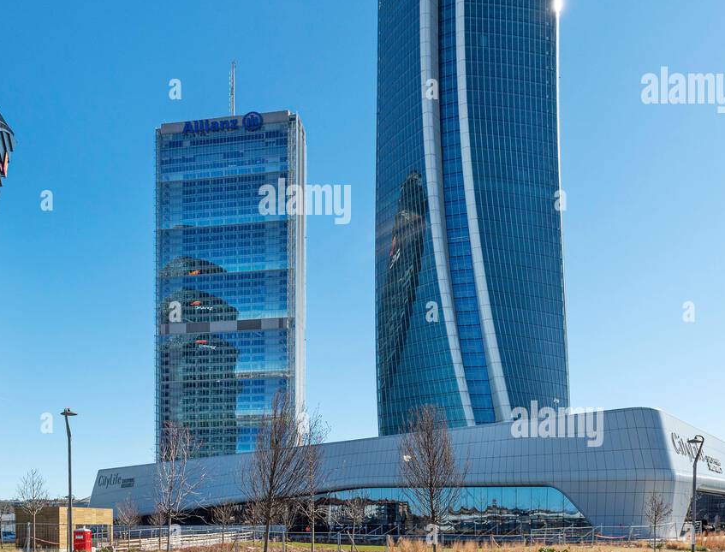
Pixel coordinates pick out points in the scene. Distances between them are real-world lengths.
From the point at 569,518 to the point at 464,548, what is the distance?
37.2 metres

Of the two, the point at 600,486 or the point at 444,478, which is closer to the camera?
the point at 444,478

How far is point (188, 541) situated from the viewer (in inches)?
2356

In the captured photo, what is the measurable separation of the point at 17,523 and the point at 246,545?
45.3 ft

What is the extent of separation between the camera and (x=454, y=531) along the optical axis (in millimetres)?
77781

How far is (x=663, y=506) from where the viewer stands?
2774 inches

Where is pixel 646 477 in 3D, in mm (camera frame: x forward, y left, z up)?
(71721, -21286, -15144)

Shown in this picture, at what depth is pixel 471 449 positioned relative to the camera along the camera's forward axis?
80.9m

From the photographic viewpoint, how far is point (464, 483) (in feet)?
254

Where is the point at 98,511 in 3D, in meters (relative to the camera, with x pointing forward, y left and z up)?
(58.98, 16.91, -15.08)

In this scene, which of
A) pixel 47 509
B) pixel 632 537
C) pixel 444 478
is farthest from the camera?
pixel 632 537

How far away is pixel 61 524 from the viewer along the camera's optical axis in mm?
52003

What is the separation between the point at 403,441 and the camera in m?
70.6

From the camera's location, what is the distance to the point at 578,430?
7549 cm

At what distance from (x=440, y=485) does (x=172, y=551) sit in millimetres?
15921

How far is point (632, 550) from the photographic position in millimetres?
37638

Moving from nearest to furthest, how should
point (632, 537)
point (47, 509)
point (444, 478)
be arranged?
point (444, 478) < point (47, 509) < point (632, 537)

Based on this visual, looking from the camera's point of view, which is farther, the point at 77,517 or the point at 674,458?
the point at 674,458

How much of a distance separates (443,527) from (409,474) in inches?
831

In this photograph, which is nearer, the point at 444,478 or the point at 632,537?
the point at 444,478

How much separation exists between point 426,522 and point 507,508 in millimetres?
8392

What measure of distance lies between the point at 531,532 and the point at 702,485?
16750 millimetres

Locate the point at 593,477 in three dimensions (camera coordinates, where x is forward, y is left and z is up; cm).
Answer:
(7384, -1788, -1558)
